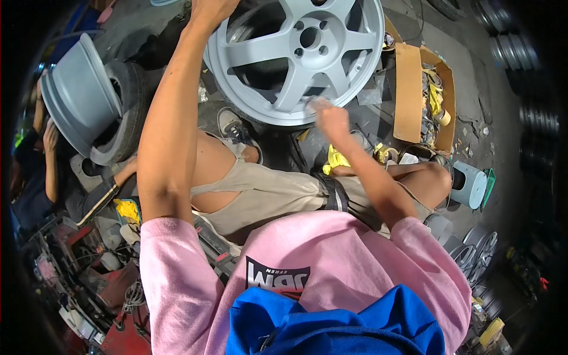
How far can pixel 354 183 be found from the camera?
49.9cm

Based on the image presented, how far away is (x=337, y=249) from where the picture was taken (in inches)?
11.12

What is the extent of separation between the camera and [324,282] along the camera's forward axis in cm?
18.9

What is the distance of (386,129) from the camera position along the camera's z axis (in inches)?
28.28

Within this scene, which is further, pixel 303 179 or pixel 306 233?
pixel 303 179

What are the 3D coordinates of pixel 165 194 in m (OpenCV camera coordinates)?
(-0.147, 0.012, 0.180)

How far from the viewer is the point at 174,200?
183 mm

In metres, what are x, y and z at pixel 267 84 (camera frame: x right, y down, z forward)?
(-0.083, -0.384, 0.620)

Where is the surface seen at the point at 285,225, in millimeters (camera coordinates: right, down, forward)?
(-7, 70, 311)

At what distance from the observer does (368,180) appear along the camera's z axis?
1.248ft

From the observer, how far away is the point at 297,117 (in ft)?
1.540

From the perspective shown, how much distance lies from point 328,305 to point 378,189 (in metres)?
0.285

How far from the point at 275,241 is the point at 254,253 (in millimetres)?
53

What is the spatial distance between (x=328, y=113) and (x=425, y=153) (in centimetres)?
81.1

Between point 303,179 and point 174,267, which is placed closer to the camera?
point 174,267

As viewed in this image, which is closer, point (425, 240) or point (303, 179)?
point (425, 240)

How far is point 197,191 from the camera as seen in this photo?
0.830ft

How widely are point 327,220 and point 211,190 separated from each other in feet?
0.778

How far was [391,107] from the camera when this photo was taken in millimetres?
683

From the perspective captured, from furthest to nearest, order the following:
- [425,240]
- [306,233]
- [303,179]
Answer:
[303,179] → [306,233] → [425,240]

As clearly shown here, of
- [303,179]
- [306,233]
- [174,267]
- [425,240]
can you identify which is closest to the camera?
[174,267]

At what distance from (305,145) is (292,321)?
64.4 cm

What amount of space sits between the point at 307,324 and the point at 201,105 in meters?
0.804
